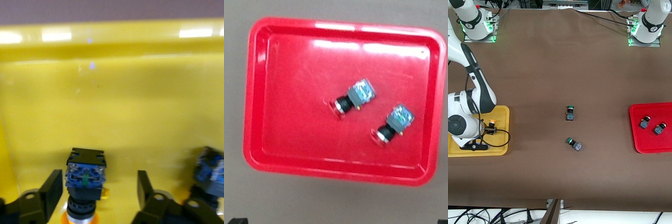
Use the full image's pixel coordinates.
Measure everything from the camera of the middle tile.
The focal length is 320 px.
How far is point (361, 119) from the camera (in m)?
0.561
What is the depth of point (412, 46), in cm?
54.5
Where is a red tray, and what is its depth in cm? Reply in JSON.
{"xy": [296, 110], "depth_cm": 56.7}
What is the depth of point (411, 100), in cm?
55.3
